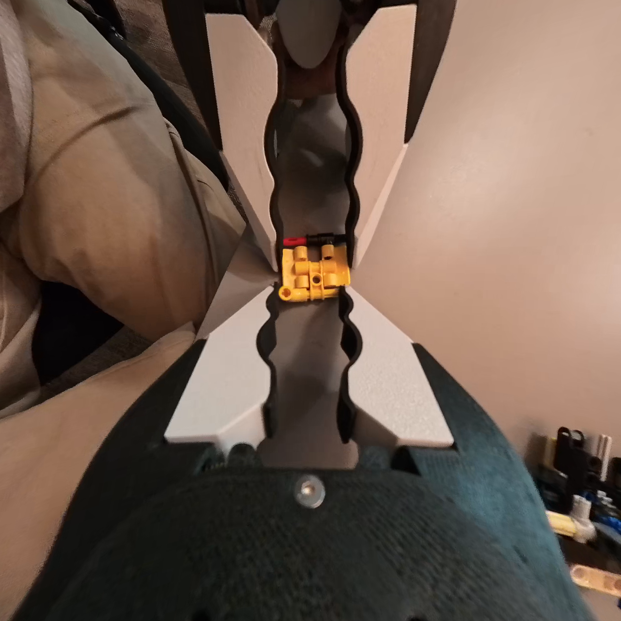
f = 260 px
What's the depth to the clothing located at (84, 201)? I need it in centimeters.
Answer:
Estimated at 22.9 cm.
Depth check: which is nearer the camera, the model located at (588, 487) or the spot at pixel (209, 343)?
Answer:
That's the spot at pixel (209, 343).
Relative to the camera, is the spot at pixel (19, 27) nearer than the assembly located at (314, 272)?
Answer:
Nope.
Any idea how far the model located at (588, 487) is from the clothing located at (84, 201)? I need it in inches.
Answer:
approx 15.4 in
